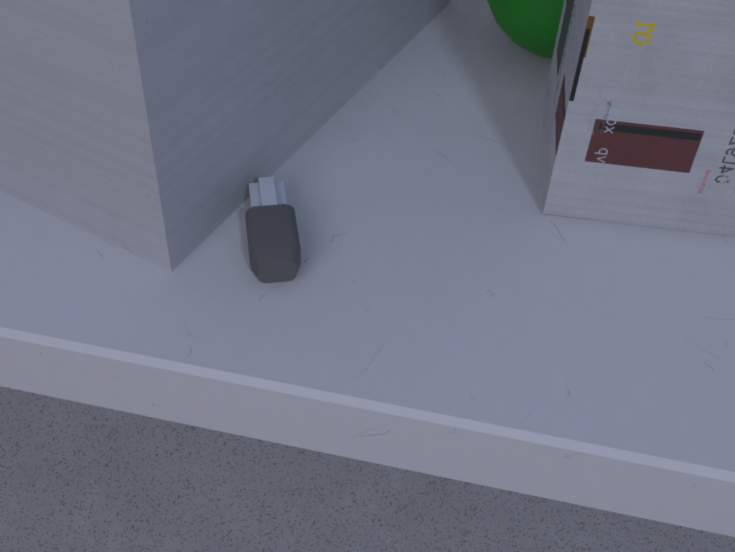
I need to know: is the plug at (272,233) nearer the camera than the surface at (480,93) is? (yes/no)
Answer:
Yes.
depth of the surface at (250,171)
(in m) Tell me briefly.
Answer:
The camera depth at the surface at (250,171) is 0.317 m.
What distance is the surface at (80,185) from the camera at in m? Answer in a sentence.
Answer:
The camera sees the surface at (80,185) at a depth of 0.293 m.
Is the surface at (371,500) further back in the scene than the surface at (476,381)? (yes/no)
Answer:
Yes.
